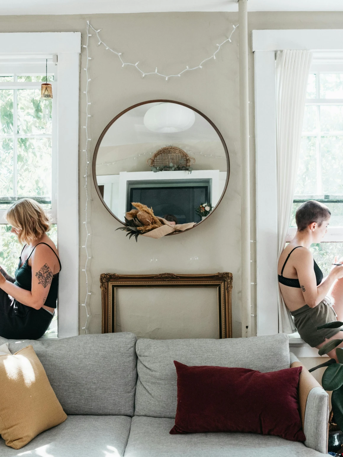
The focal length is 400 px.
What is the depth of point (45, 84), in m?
2.543
